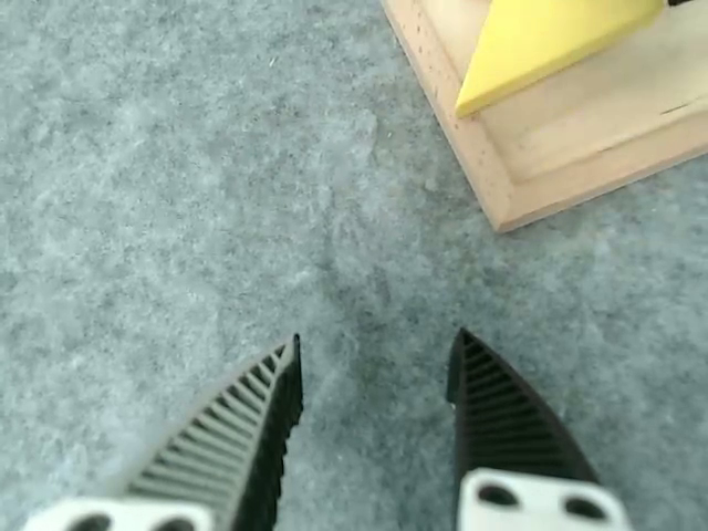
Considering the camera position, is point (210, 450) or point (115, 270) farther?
point (115, 270)

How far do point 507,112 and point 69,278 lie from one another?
0.509 ft

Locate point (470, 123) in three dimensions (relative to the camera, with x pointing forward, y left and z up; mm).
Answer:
(156, -36, 44)

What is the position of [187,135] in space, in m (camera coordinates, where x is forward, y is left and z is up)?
(0.177, 0.059, 0.046)

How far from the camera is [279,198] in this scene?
16.7cm

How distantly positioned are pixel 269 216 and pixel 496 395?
0.315ft

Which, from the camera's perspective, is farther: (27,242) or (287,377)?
(27,242)

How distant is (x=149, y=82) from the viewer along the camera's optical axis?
185mm

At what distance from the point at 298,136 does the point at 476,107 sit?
2.34 inches

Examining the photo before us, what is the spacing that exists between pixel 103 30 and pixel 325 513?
0.191 metres

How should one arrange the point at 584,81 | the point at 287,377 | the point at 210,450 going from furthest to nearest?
the point at 584,81 > the point at 287,377 > the point at 210,450

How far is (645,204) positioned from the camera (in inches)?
5.89

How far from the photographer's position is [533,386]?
14.3 cm

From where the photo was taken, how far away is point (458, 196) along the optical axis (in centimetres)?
15.8

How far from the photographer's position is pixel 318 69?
0.177 metres

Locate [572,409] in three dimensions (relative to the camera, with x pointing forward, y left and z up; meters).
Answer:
(0.140, -0.061, -0.040)

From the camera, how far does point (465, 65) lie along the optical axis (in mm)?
165

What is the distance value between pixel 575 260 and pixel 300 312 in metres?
0.085

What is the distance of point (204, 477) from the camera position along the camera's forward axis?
0.081 meters

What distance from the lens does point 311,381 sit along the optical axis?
152mm

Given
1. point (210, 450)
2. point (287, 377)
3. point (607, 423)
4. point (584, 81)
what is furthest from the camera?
point (584, 81)

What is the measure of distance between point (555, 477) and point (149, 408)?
0.403 ft
